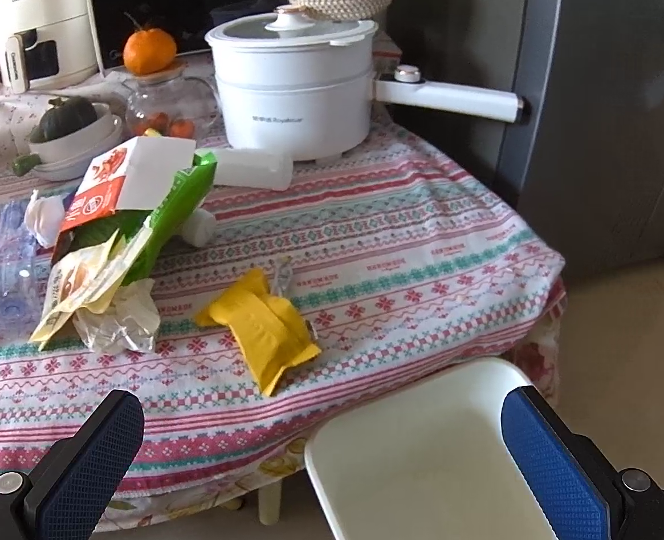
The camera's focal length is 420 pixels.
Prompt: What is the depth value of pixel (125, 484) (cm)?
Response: About 28.0 centimeters.

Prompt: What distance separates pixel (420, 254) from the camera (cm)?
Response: Roughly 43.9 centimeters from the viewpoint.

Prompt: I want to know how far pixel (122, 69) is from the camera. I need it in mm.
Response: It's 634 millimeters away.

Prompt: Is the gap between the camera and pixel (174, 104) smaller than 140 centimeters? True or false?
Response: true

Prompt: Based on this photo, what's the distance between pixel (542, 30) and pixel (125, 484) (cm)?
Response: The distance is about 68.0 centimeters.

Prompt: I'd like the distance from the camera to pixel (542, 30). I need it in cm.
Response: Maybe 44.9 centimeters.

